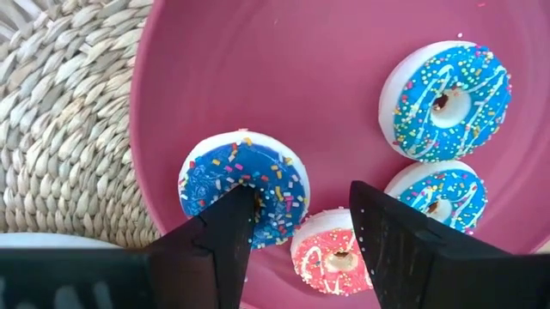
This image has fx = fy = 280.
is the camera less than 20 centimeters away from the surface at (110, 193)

yes

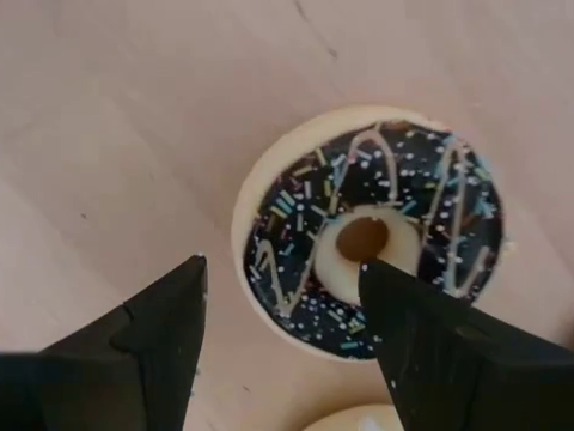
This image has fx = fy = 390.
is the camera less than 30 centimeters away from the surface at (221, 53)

yes

